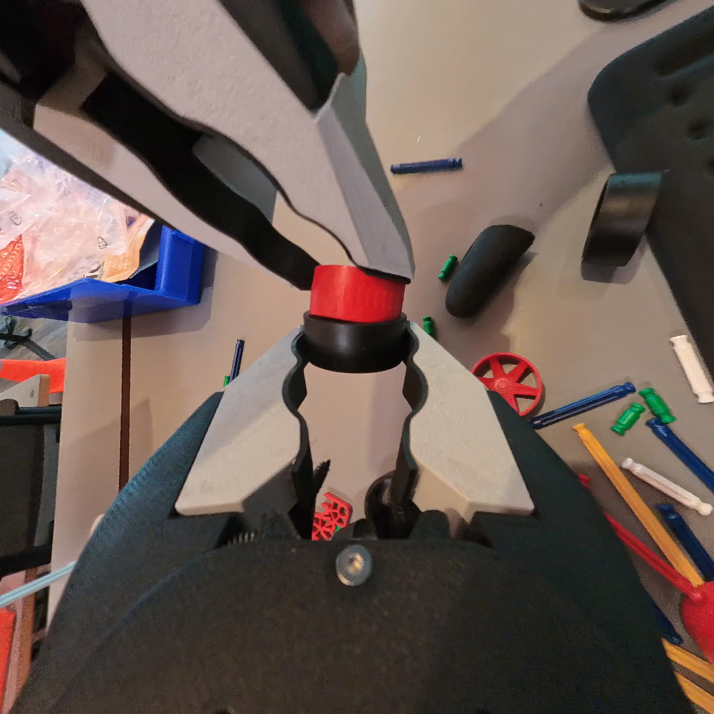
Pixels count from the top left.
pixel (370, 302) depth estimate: 10.8 cm
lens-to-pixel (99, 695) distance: 3.7 cm
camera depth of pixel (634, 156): 16.1 cm
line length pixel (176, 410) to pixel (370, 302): 30.5 cm
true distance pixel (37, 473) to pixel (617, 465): 153.9 cm
